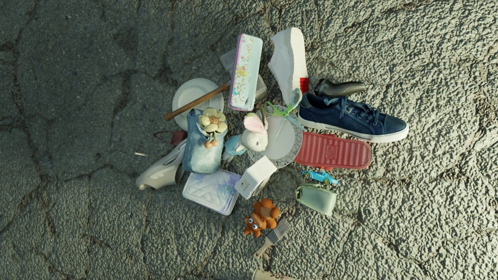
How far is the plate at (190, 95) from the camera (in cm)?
114.7
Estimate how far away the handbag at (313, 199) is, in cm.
96.7
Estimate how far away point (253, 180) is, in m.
0.97
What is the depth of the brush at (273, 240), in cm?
104.5
